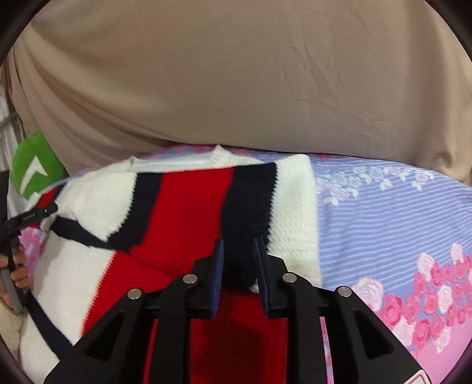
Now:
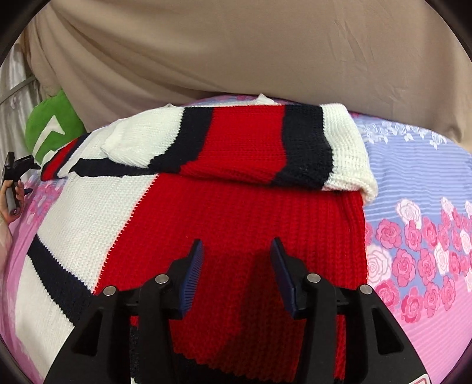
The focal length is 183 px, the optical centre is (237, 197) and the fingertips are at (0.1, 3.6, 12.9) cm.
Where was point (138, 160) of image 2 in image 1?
[99, 233]
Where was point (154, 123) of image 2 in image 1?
[112, 190]
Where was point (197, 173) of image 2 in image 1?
[142, 260]
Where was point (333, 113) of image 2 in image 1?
[289, 170]
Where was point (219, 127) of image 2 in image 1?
[166, 200]
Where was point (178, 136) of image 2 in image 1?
[130, 210]
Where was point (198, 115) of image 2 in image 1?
[148, 183]
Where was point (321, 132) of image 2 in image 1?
[269, 203]
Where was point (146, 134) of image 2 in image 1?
[105, 203]
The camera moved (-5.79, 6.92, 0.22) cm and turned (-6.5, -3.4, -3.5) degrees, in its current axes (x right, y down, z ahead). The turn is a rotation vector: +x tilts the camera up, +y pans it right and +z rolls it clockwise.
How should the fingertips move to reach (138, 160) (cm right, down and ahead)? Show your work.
In image 1: (99, 233)
Lens distortion: too large to triangulate
Depth by eye ≈ 22.7 cm
Right of the camera ≈ -13.9 cm
Down from the camera ≈ -5.2 cm
Offset = (right, down, depth) - fingertips = (-13.9, -5.2, 22.7) - (0.1, 3.6, 12.9) = (-14.0, -8.8, 9.8) cm
Between the fingers? no
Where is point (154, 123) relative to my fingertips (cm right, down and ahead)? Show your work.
In image 1: (112, 190)
Lens distortion: too large to triangulate
Depth by eye ≈ 26.6 cm
Right of the camera ≈ -13.9 cm
Down from the camera ≈ -12.5 cm
Offset = (right, down, depth) - fingertips = (-13.9, -12.5, 26.6) - (0.1, 3.6, 12.9) = (-14.0, -16.1, 13.7) cm
Between the fingers? no
